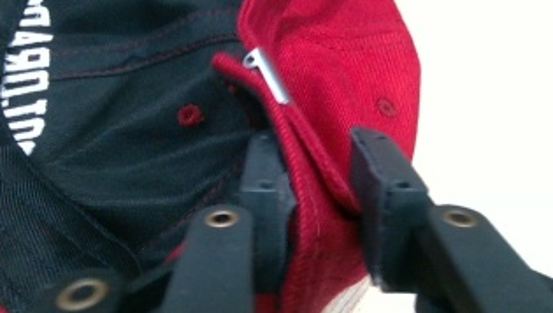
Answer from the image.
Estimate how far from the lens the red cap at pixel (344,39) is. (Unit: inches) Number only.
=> 5.3
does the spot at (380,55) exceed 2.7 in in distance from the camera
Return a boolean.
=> true
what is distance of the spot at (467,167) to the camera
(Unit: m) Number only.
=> 0.162
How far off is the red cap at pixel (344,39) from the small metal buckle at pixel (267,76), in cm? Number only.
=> 5.5
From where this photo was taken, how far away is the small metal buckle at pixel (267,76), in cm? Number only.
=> 9.2
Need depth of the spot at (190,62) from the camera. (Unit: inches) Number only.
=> 5.8
